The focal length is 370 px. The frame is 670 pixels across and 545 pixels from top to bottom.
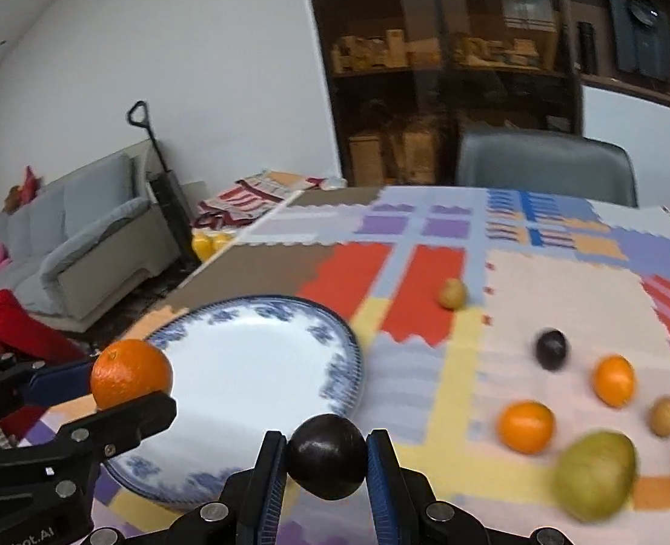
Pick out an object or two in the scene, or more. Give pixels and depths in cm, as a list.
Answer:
- tablecloth [550,276]: 34.6 cm

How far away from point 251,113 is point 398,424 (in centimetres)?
173.9

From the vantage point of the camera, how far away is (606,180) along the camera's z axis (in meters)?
0.562

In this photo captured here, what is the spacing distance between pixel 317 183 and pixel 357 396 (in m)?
1.402

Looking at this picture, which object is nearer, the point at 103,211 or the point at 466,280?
the point at 466,280

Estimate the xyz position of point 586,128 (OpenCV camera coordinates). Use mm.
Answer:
(729, -464, 866)

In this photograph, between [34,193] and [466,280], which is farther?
[34,193]

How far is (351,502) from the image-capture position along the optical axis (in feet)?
0.570

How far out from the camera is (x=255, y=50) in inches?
58.47

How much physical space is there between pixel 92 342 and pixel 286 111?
153.4 cm

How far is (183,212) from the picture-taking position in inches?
73.62

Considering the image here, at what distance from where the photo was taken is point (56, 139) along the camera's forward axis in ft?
7.016

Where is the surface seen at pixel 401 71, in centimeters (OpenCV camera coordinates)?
(22.6, -70.5, 114.8)

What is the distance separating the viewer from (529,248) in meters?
0.407

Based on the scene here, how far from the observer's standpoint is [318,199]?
66.3cm

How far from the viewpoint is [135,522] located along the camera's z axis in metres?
0.168

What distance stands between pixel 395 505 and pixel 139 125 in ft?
6.528

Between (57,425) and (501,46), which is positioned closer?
(57,425)
